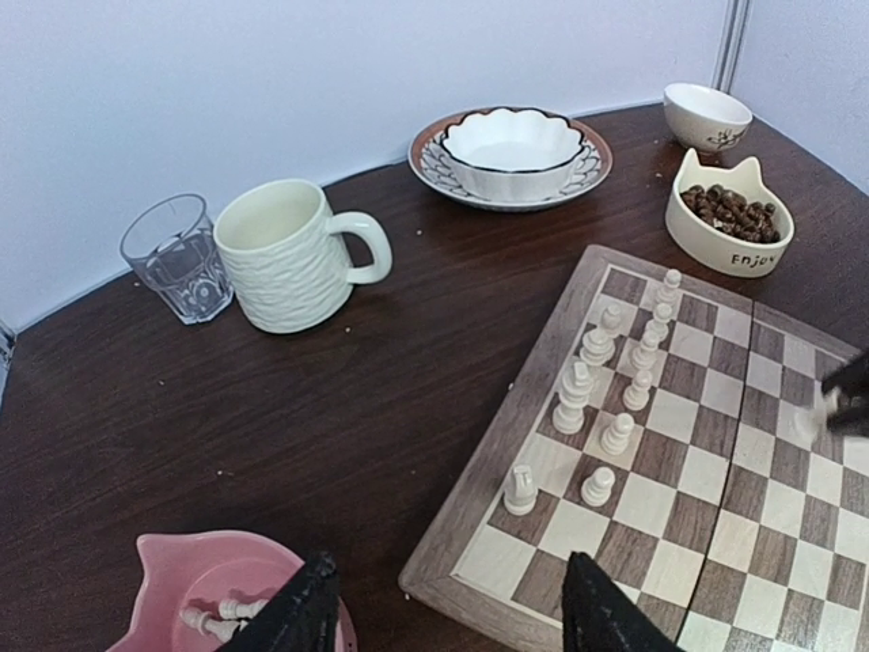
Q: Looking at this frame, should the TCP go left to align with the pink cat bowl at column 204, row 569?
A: Yep
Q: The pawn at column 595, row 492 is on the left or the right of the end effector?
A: Right
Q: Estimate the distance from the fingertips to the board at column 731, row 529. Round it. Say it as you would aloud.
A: Twenty centimetres
